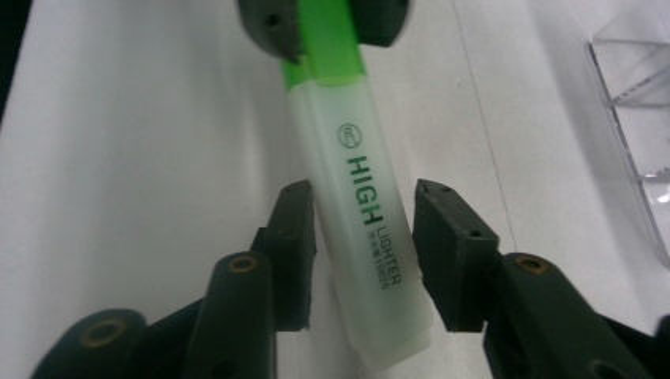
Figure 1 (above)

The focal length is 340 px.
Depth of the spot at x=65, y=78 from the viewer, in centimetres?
approx. 13.9 cm
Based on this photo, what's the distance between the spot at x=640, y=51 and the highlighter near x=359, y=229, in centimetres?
approx. 21.1 cm
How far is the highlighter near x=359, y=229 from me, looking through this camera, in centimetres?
approx. 8.8 cm
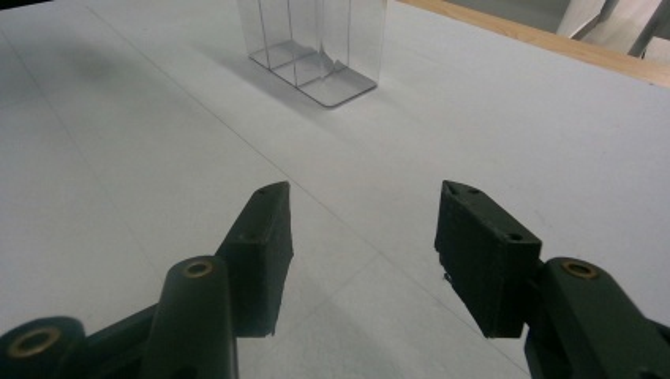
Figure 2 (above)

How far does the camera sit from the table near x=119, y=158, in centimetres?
approx. 23.6 cm
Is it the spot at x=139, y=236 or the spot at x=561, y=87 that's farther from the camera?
the spot at x=561, y=87
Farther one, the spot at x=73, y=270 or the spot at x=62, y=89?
the spot at x=62, y=89
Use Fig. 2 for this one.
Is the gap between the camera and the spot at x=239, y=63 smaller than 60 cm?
yes
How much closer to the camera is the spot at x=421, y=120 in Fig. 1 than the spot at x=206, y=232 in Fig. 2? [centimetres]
3.6 cm
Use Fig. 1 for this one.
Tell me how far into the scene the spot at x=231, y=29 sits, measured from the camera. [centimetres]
approx. 15.8 cm
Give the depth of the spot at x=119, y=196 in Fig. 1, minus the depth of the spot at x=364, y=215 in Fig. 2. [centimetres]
-7.3 cm
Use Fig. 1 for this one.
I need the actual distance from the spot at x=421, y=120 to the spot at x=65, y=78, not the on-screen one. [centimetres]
approx. 15.1 cm
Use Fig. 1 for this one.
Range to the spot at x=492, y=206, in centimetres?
approx. 14.8 cm
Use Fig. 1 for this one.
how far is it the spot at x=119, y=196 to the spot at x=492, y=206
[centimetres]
approx. 15.0 cm
